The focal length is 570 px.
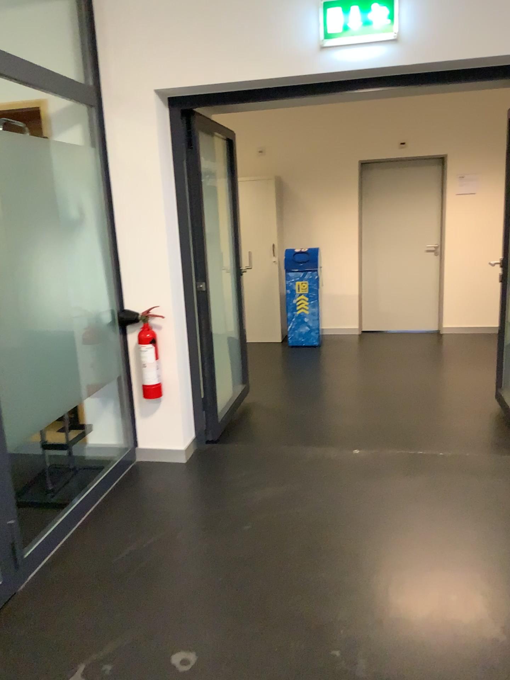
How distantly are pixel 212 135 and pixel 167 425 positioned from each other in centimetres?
188

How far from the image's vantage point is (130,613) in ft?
6.80

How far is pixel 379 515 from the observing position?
2.63 metres

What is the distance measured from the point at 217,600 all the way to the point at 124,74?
2.52 meters

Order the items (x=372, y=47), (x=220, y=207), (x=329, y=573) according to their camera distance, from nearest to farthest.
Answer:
1. (x=329, y=573)
2. (x=372, y=47)
3. (x=220, y=207)

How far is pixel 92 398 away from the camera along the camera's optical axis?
334 cm

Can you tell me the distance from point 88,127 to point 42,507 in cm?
197

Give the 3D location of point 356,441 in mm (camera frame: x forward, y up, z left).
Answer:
(3547, -680, -640)

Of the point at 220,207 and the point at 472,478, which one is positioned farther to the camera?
the point at 220,207

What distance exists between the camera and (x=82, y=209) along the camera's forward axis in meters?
3.12

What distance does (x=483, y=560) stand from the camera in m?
2.25

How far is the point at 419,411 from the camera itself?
13.3 feet

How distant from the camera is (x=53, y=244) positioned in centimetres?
263

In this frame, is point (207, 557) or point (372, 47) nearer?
point (207, 557)

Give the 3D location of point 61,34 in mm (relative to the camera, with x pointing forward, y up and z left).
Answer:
(2980, 1570, 1016)

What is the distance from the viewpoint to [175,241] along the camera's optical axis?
126 inches

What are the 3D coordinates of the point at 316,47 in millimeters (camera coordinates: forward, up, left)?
(2693, 1356, -296)

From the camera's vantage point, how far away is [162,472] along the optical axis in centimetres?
320

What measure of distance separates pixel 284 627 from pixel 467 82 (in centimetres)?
284

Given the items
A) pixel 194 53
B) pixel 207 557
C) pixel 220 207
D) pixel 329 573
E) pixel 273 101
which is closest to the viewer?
pixel 329 573

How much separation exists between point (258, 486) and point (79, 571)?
1.01 meters

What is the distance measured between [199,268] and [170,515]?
1.43 m

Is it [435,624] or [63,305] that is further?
[63,305]
